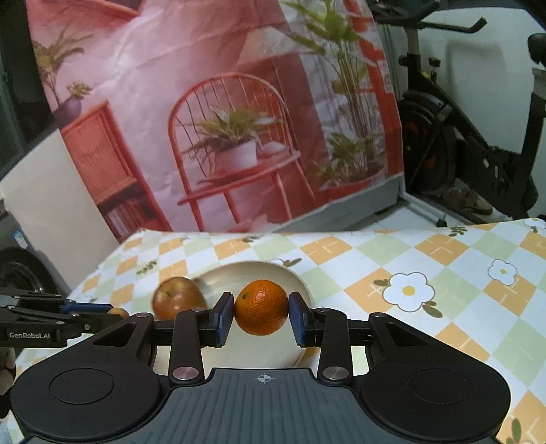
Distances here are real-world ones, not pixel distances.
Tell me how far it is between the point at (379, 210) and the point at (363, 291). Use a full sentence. In the real scene, the point at (379, 210) and the point at (363, 291) are separated by 101 centimeters, point to point.
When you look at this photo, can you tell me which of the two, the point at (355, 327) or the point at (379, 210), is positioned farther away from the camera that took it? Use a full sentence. Seen from the camera, of the point at (355, 327) and the point at (379, 210) the further one is the point at (379, 210).
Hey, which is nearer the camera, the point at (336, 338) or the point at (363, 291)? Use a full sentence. Of the point at (336, 338) and the point at (363, 291), the shallower in depth is the point at (336, 338).
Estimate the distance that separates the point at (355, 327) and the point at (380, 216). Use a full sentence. A string stretched from the point at (355, 327) to the point at (380, 216) would measure 121 centimeters.
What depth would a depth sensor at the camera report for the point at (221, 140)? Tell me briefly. The point at (221, 140) sits 79 centimeters from the camera.
